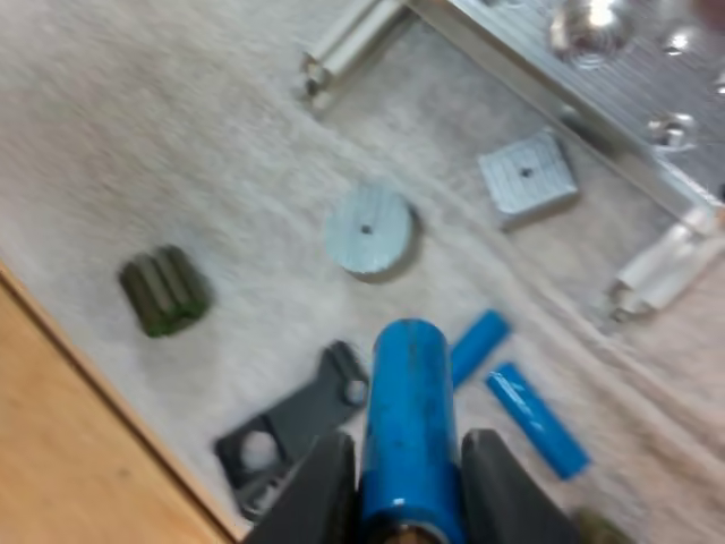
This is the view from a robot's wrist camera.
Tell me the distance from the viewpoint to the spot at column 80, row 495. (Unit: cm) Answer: Roughly 41.6 cm.
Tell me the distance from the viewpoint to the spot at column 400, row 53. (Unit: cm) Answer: Roughly 42.4 cm.
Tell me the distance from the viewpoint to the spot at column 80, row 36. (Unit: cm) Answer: Roughly 49.5 cm.
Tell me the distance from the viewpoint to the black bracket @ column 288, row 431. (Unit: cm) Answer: Roughly 37.7 cm.
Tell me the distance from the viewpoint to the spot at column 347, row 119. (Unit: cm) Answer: Roughly 42.3 cm.
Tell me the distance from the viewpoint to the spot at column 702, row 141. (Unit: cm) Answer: Roughly 30.9 cm.
